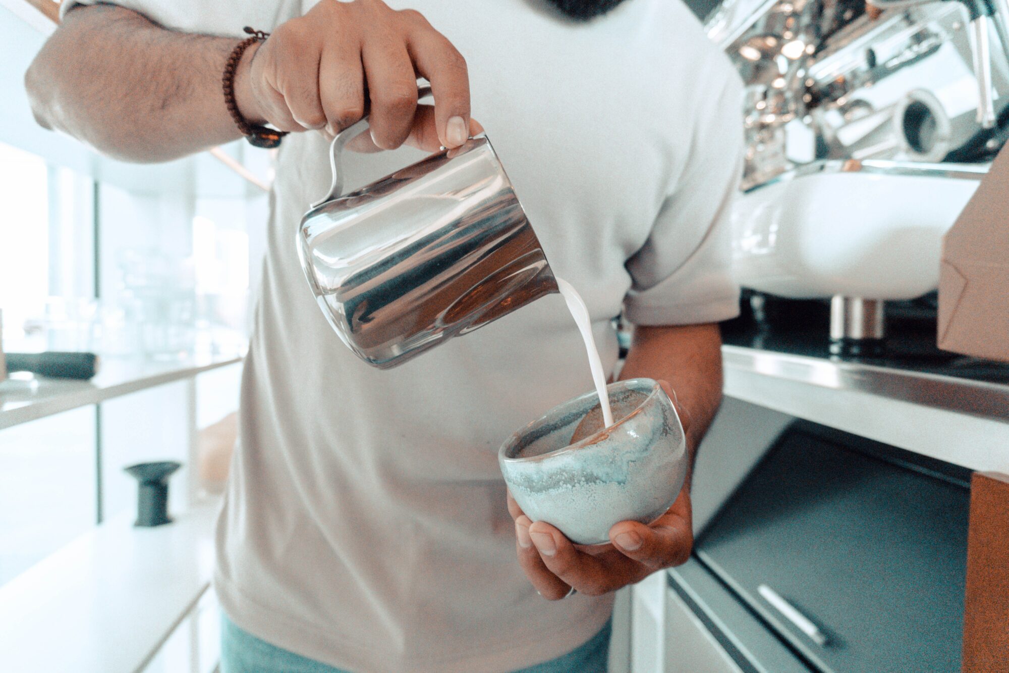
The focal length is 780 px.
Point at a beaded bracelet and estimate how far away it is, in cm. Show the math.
Location: (229, 96)
Opposite edges: (245, 27), (257, 147)
Apparent size = sqrt((257 - 245)^2 + (147 - 27)^2) = 121 px
Actual size ≈ 6.5 cm
Distance = focal length * actual size / apparent size = 780 * 6.5 / 121 = 41.9 cm
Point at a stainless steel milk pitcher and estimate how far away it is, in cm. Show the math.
Location: (421, 253)
Opposite edges: (310, 281), (527, 224)
Apparent size = sqrt((527 - 310)^2 + (281 - 224)^2) = 224 px
Actual size ≈ 11.3 cm
Distance = focal length * actual size / apparent size = 780 * 11.3 / 224 = 39.3 cm
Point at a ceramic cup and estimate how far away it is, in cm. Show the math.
Location: (598, 462)
Opposite edges: (511, 494), (683, 433)
Apparent size = sqrt((683 - 511)^2 + (494 - 433)^2) = 182 px
Actual size ≈ 8.8 cm
Distance = focal length * actual size / apparent size = 780 * 8.8 / 182 = 37.7 cm
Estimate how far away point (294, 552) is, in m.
0.543
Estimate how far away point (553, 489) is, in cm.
37.3
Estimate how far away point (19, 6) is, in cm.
53.6
